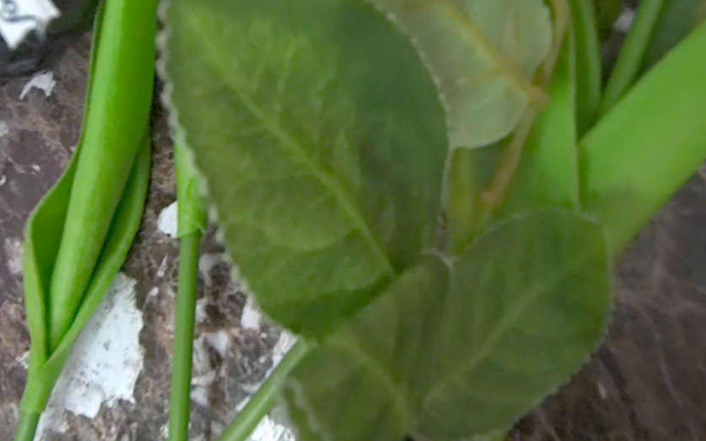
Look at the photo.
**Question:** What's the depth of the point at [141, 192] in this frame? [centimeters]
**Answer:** about 15.7 centimeters

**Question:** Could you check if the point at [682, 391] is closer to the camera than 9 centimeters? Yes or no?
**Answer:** no

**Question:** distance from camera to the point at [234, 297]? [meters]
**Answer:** about 0.154 meters

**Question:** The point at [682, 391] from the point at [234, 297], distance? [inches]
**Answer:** about 4.2 inches

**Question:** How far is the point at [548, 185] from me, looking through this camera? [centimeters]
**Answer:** about 10.4 centimeters

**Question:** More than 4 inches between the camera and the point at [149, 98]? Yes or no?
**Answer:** yes

